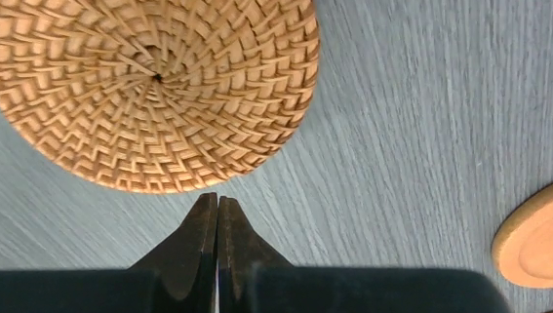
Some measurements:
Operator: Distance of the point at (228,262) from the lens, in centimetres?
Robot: About 8.4 cm
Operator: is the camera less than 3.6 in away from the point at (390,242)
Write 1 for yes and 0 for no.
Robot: 0
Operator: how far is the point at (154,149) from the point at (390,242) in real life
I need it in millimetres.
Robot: About 129 mm
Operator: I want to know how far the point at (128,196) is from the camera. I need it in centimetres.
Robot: About 17.0 cm
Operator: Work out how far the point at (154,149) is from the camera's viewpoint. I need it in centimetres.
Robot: About 15.0 cm
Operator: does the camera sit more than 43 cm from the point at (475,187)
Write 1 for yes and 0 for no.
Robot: 0
